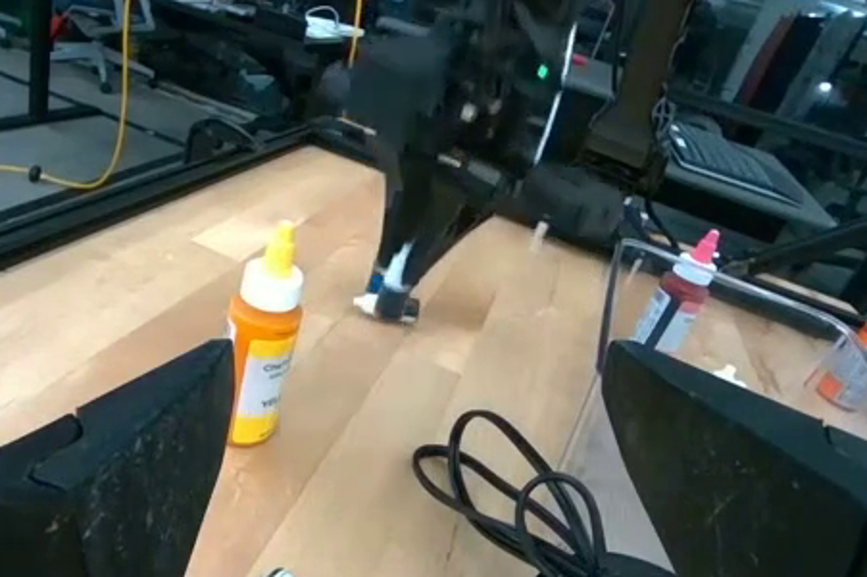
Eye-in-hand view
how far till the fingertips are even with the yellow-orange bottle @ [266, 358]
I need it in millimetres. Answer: 169 millimetres in the pointing direction.
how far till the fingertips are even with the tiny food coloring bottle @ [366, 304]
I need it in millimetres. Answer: 343 millimetres in the pointing direction.
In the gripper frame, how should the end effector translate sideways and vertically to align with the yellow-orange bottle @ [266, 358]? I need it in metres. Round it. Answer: The in-plane displacement from the gripper axis to the yellow-orange bottle @ [266, 358] amounts to 0.05 metres to the left and 0.09 metres down.
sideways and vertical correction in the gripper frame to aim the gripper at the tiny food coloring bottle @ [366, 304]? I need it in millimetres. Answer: Move 2 millimetres to the right and 141 millimetres down.
